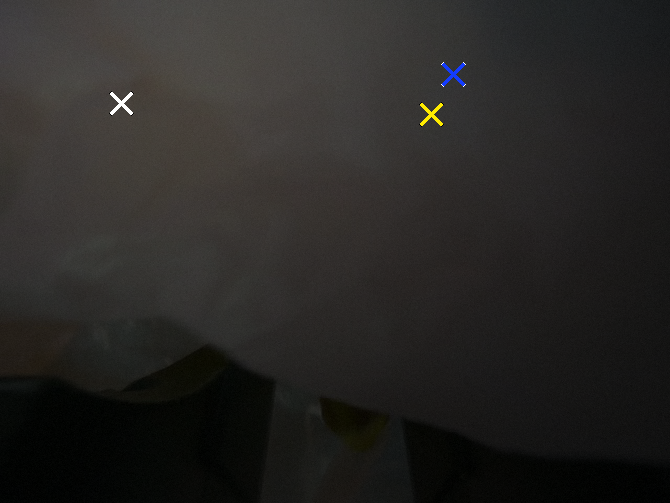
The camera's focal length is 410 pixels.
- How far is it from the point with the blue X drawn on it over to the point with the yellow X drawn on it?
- 2.0 centimeters.
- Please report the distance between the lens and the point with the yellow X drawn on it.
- 17.4 centimeters.
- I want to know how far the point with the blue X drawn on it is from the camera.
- 17.4 centimeters.
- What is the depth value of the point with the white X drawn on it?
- 16.7 centimeters.
